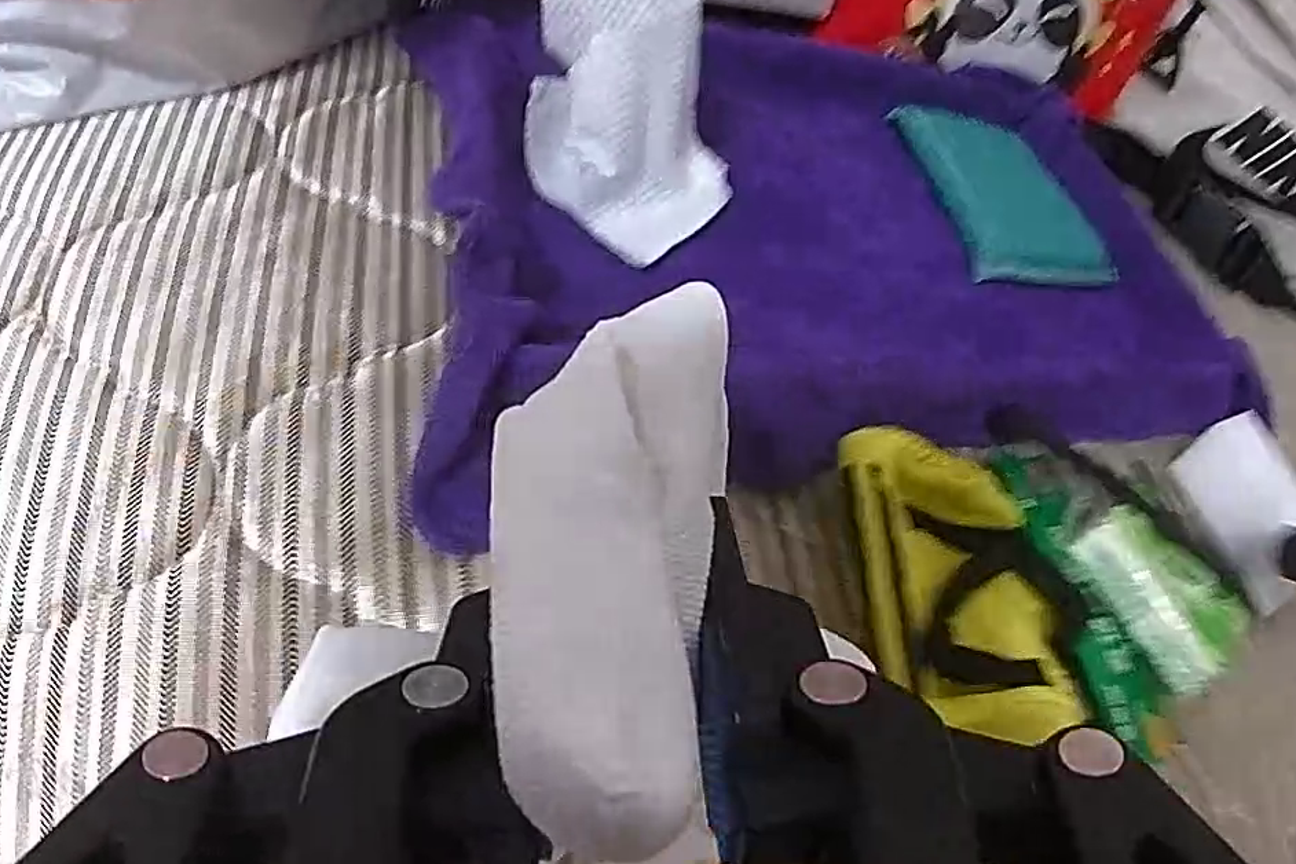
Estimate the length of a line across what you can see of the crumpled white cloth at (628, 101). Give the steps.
Physical size ≈ 6.5 cm
Edges: (525, 117), (698, 91)
Size in pixels = √((698 - 525)² + (117 - 91)²) = 175 px
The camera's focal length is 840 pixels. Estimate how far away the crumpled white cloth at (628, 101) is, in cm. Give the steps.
Depth = focal length × physical size / size in pixels = 840 × 6.5 / 175 = 31.2 cm
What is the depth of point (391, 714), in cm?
7.1
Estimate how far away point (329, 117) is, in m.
0.332
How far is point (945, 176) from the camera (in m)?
0.379
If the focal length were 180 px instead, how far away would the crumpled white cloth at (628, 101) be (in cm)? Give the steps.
Depth = focal length × physical size / size in pixels = 180 × 6.5 / 175 = 6.7 cm
